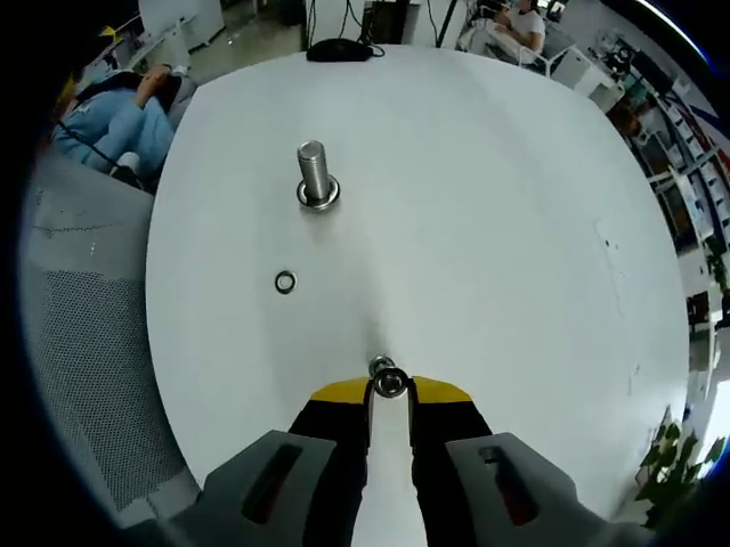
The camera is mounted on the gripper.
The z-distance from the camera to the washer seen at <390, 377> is 119mm.
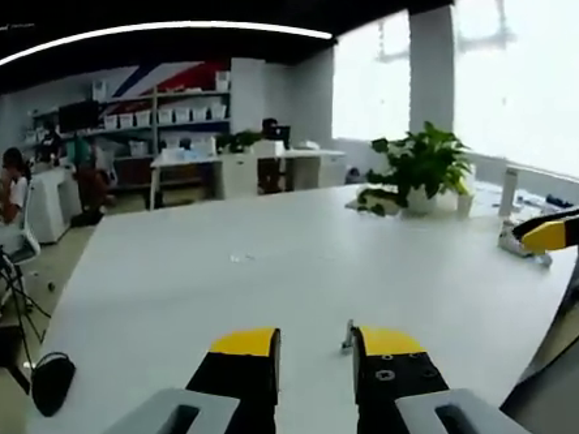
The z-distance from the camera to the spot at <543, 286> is 440mm.
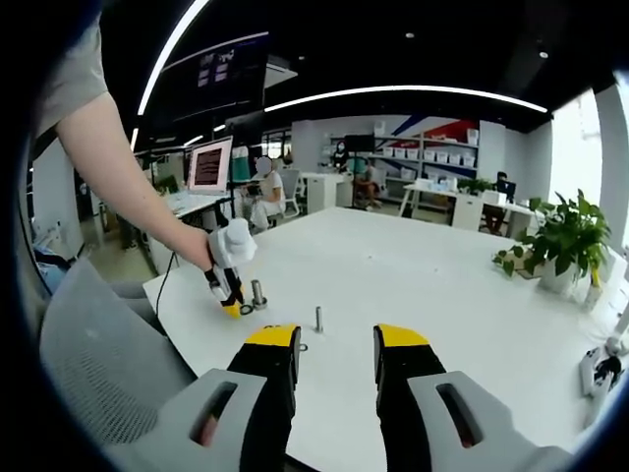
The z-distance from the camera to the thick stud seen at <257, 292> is 412mm.
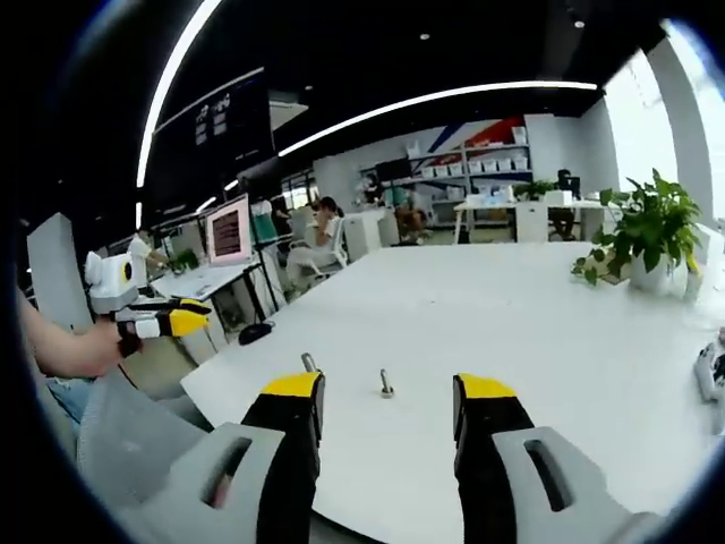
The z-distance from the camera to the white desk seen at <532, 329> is 430mm.
